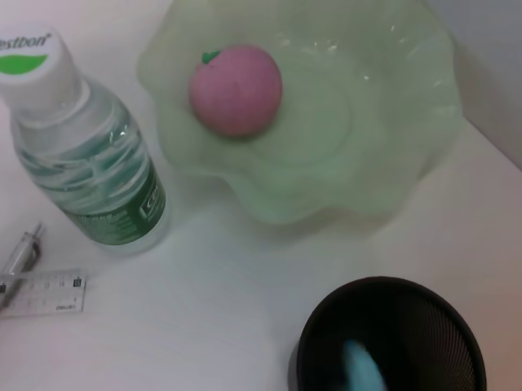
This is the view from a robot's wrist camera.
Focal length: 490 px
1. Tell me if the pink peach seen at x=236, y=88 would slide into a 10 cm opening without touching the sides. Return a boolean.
true
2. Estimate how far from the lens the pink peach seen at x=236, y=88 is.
Its depth is about 32.7 cm.
